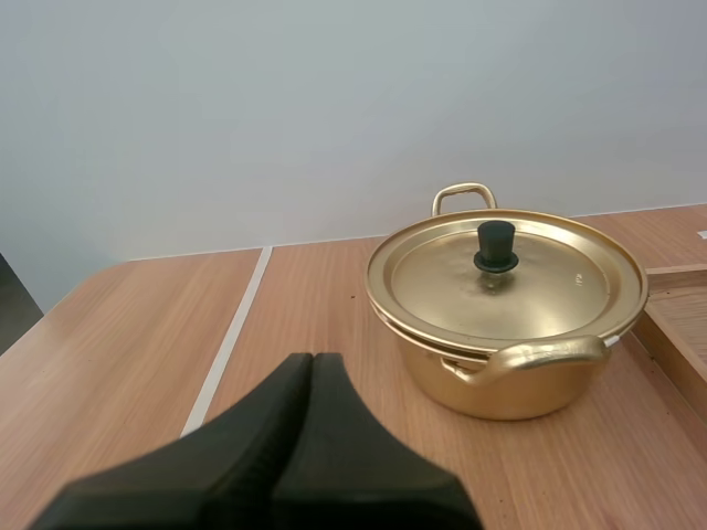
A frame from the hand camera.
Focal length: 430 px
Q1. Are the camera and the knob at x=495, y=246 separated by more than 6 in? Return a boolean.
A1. True

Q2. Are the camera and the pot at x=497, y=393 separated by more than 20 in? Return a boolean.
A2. False

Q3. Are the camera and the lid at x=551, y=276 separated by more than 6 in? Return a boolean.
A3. True

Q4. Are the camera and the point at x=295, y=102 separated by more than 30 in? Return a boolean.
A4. False

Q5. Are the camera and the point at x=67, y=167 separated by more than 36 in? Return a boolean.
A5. False

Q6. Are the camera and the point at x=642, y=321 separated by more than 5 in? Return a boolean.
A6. True

